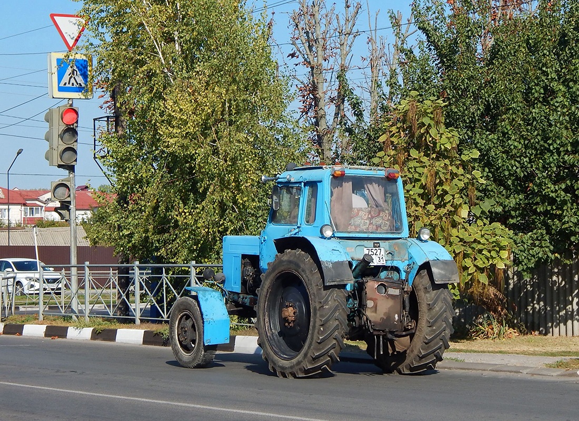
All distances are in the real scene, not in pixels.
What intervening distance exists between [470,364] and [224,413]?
15.1 ft

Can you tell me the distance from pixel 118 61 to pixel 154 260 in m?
4.50

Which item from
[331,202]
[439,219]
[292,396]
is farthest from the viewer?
[439,219]

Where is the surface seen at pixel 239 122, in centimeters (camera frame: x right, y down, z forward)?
(-100, -177, 1559)

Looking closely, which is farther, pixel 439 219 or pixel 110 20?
pixel 110 20

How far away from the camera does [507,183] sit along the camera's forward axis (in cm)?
1369

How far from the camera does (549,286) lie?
48.6 feet

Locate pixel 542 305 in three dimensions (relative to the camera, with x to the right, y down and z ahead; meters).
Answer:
(4.87, 1.82, 14.88)

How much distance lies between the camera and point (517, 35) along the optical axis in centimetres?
1454

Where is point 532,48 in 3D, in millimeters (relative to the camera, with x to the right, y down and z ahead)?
(4538, -3027, 14438)

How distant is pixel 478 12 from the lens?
49.9 ft

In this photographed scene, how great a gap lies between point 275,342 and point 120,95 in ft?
30.6

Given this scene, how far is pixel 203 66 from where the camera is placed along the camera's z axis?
1566 cm

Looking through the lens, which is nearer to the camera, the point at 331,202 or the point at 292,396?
the point at 292,396

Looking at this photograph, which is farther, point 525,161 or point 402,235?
point 525,161

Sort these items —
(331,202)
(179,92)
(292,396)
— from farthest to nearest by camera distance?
(179,92)
(331,202)
(292,396)

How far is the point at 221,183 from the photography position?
615 inches

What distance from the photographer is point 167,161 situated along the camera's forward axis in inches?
648

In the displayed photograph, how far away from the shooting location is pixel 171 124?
15.5m

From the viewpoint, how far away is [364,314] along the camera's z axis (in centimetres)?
940

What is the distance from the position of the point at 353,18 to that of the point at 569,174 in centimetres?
1628

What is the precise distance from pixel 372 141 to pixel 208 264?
4389mm

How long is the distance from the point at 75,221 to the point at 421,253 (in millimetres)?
8698
